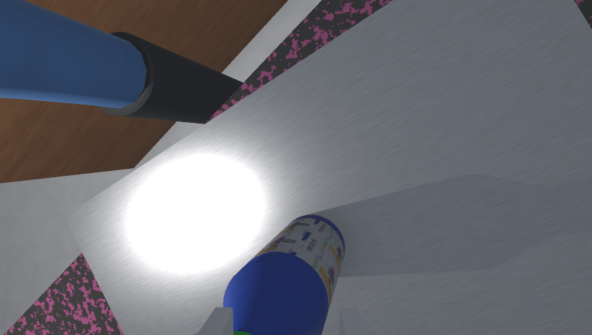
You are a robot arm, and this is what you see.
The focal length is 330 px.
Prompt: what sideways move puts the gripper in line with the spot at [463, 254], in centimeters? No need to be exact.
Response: Estimate: 16 cm to the right.

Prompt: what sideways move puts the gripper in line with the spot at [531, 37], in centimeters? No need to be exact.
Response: Estimate: 20 cm to the right.

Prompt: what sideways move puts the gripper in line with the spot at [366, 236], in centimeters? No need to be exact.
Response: Estimate: 7 cm to the right.

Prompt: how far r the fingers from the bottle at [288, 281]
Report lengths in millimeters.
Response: 58 mm away.

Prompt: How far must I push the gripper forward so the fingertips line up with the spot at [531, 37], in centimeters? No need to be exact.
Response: 16 cm or so.

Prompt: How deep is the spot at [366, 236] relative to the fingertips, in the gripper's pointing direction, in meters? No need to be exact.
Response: 0.19 m along the approach axis.

